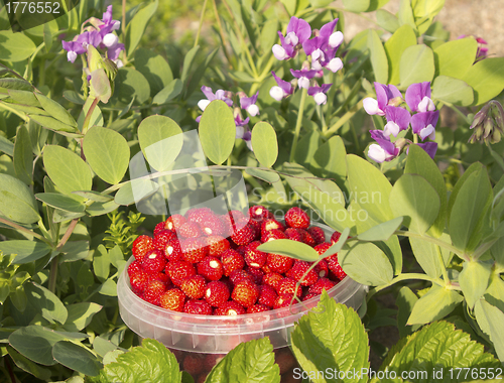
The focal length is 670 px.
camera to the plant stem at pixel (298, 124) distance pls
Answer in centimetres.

Roughly 41 centimetres from the viewpoint.

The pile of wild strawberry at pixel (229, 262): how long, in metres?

close to 0.11 metres

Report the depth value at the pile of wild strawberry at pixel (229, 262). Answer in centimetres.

Close to 36 centimetres.

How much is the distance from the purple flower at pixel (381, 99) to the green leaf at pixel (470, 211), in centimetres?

Estimated: 8 centimetres.

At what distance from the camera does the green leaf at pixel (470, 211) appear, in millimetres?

Its depth is about 296 millimetres.

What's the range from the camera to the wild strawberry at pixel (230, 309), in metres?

Depth: 0.34 metres.

